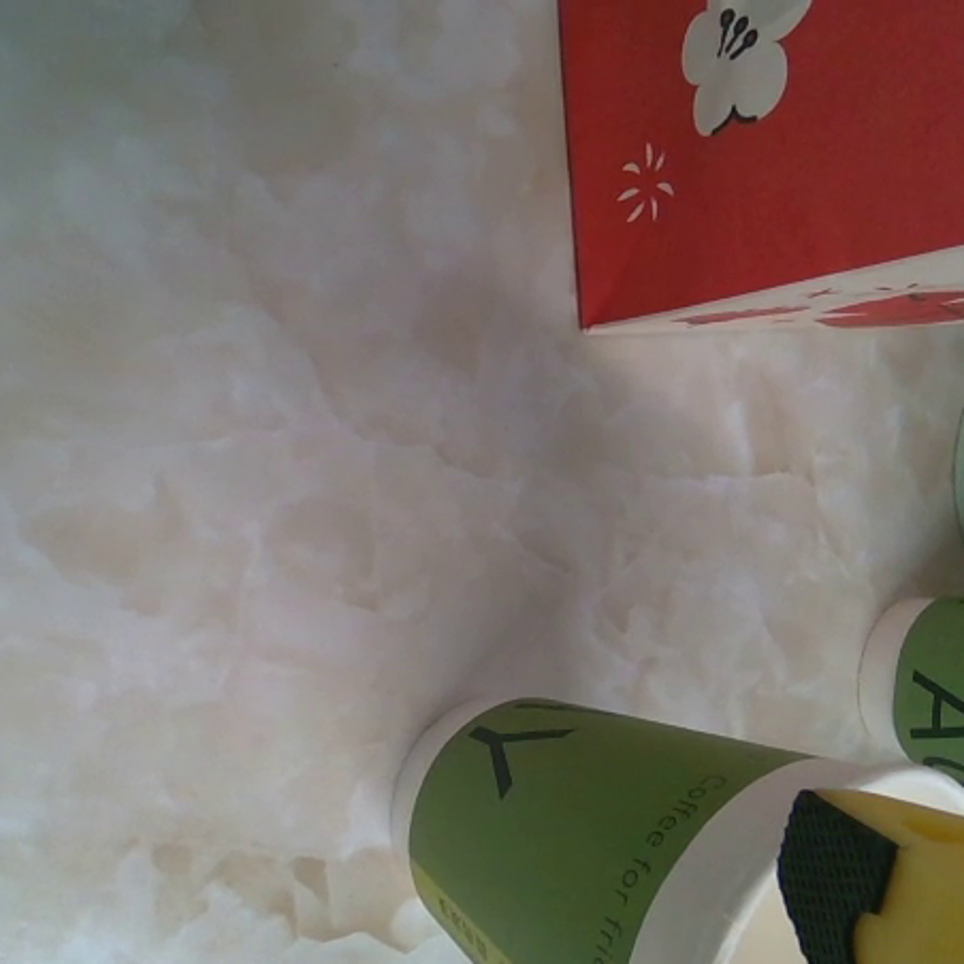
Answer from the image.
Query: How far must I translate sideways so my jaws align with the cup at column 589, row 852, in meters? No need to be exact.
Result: 0.04 meters to the right
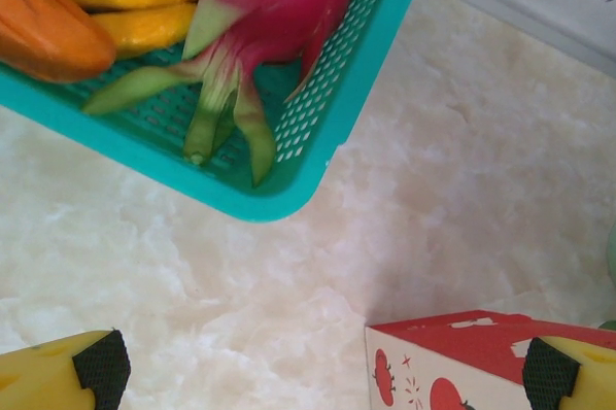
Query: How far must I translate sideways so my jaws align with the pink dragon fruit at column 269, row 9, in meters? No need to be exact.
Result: 0.03 meters to the left
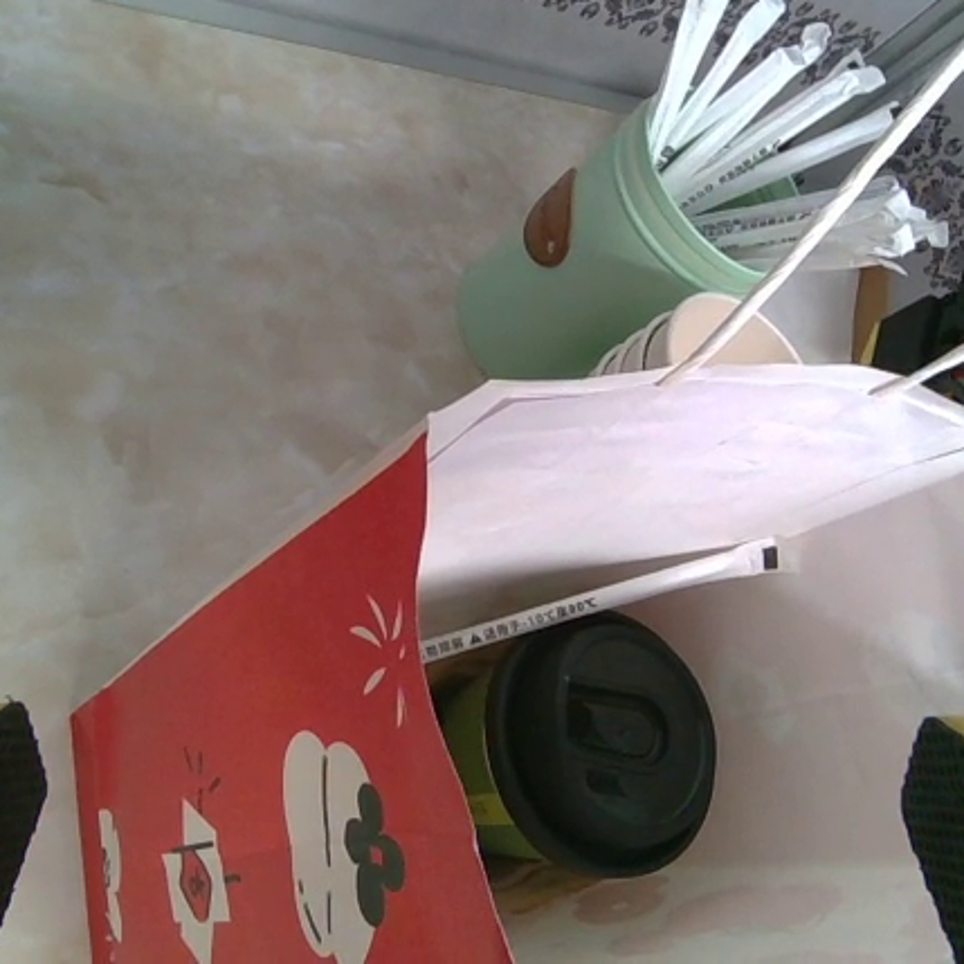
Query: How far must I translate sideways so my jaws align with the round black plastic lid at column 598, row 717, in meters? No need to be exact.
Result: 0.04 meters to the right
